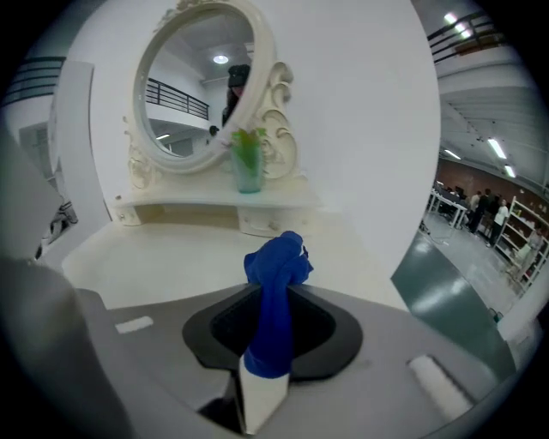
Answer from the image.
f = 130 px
Relative to the camera, the green plant cup located at column 247, row 165 sits at a depth of 26.1 cm.
The distance between the lens and the tabletop located at column 180, row 261 is 22.3 cm.
Between the blue cloth located at column 276, row 273 and the point at column 241, row 155, the greater distance from the camera belongs to the point at column 241, row 155.
The distance between the lens and the point at column 288, row 144 is 30.3 cm.
Measured from the camera, the point at column 165, row 170 is 33.9 cm away.
In the depth comparison of the point at column 217, row 238 and the point at column 350, row 281, the closer one is the point at column 350, row 281.
